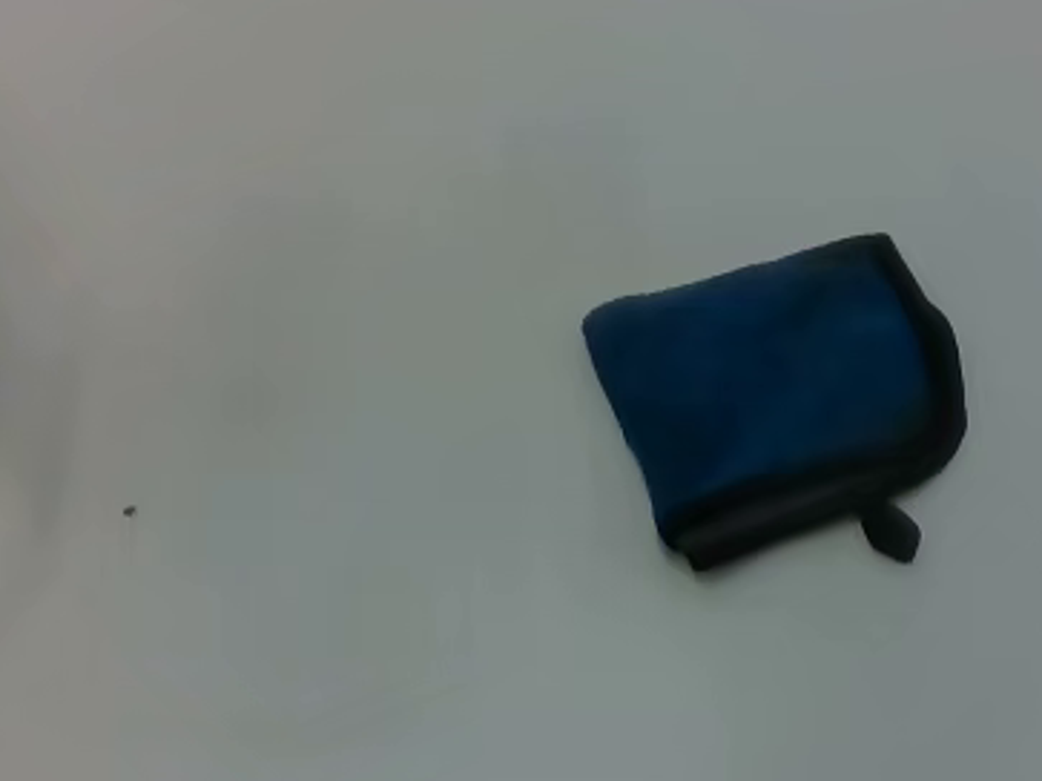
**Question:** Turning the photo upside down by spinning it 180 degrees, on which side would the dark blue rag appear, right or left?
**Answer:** Left

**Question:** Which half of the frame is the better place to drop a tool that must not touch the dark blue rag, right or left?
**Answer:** Left

